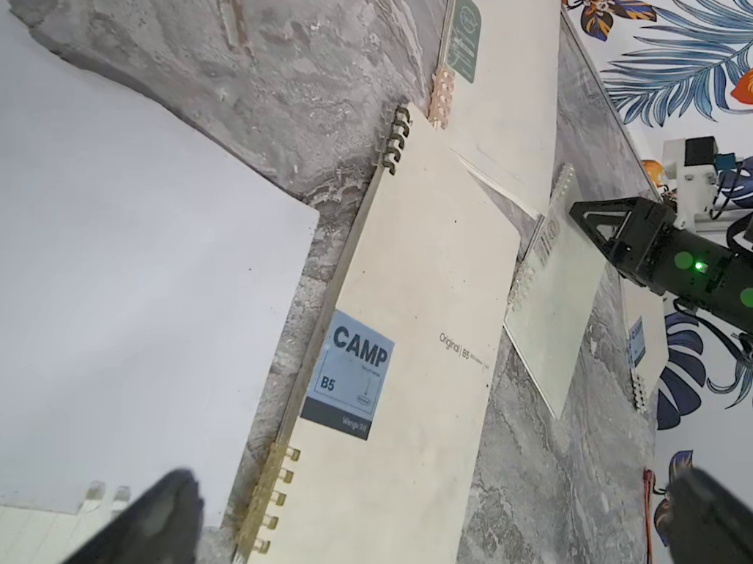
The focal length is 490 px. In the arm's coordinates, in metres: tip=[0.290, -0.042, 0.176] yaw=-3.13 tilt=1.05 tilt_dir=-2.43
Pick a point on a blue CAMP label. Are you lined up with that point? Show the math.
Blue CAMP label: pixel (354, 358)
Going straight down, the gripper lands at: (109, 393)
Gap right in the image: about 0.127 m
Gap up in the image: about 0.000 m
Image right, in the arm's axes = (cos(yaw), sin(yaw)) = (cos(-3.13), sin(-3.13)) = (-1.000, -0.012)
Image up, in the arm's axes = (-sin(yaw), cos(yaw)) = (0.012, -1.000)
Move = gap right * image right + gap up * image up = 0.127 * (-1.000, -0.012) + 0.000 * (0.012, -1.000) = (-0.127, -0.002) m
Target = tip + move = (0.290, -0.042) + (-0.127, -0.002) = (0.163, -0.044) m
Length of the move = sqrt((-0.127)^2 + (-0.002)^2) = 0.127 m
Lined up (within 0.02 m)? 0.127 >= 0.02, so no
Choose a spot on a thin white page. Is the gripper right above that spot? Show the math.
Thin white page: pixel (22, 267)
Going straight down, the gripper lands at: (109, 393)
Gap right in the image: about -0.030 m
Gap up in the image: about 0.045 m
Image right, in the arm's axes = (cos(yaw), sin(yaw)) = (cos(-3.13), sin(-3.13)) = (-1.000, -0.012)
Image up, in the arm's axes = (-sin(yaw), cos(yaw)) = (0.012, -1.000)
Move = gap right * image right + gap up * image up = -0.030 * (-1.000, -0.012) + 0.045 * (0.012, -1.000) = (0.031, -0.045) m
Target = tip + move = (0.290, -0.042) + (0.031, -0.045) = (0.321, -0.087) m
Length of the move = sqrt(0.031^2 + (-0.045)^2) = 0.055 m
Lined up (within 0.02 m)? 0.055 >= 0.02, so no
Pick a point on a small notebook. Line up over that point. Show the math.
Small notebook: pixel (359, 502)
Going straight down, the gripper lands at: (109, 393)
Gap right in the image: about 0.132 m
Gap up in the image: about -0.078 m
Image right, in the arm's axes = (cos(yaw), sin(yaw)) = (cos(-3.13), sin(-3.13)) = (-1.000, -0.012)
Image up, in the arm's axes = (-sin(yaw), cos(yaw)) = (0.012, -1.000)
Move = gap right * image right + gap up * image up = 0.132 * (-1.000, -0.012) + (-0.078) * (0.012, -1.000) = (-0.133, 0.076) m
Target = tip + move = (0.290, -0.042) + (-0.133, 0.076) = (0.157, 0.034) m
Length of the move = sqrt((-0.133)^2 + 0.076^2) = 0.153 m
Lined up before moving (within 0.02 m)? 0.153 >= 0.02, so no
